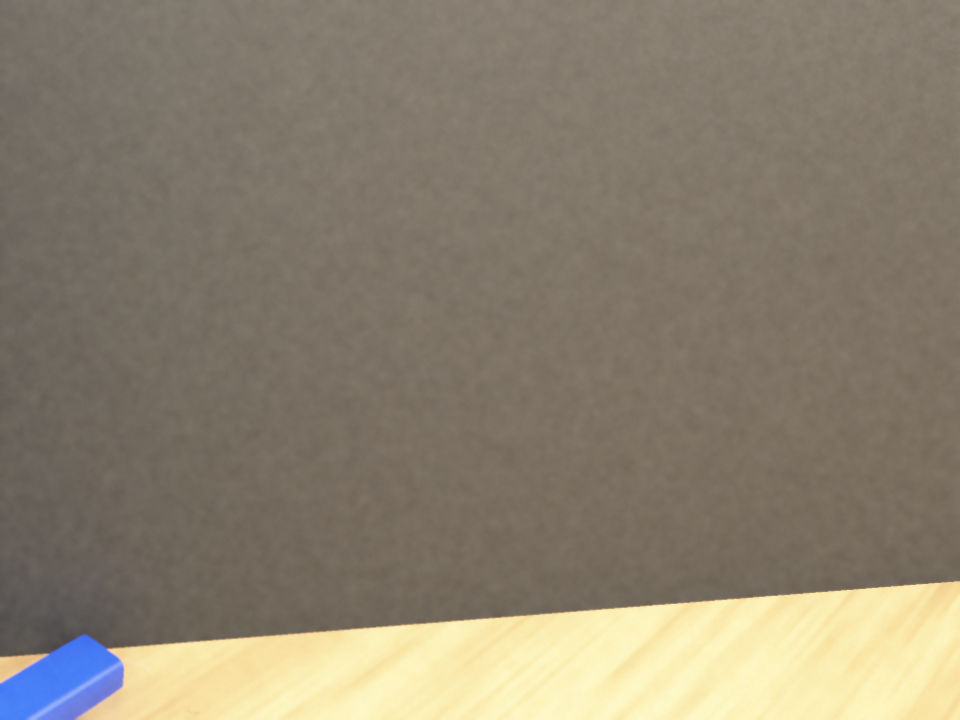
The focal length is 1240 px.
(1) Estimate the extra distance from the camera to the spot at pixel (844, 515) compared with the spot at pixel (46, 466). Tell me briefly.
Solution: by 8.2 cm
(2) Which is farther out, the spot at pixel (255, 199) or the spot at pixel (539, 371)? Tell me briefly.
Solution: The spot at pixel (539, 371) sits farther back.
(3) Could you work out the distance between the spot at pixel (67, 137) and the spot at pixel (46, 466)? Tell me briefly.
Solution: Best guess: 6.7 cm.
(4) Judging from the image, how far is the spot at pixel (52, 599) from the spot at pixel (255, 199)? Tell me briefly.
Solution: I'd say 9.7 cm.
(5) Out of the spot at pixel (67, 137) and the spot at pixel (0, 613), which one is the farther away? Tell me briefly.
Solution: The spot at pixel (0, 613), it's more distant.
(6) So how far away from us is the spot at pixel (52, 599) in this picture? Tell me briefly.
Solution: The depth is 25.7 cm.
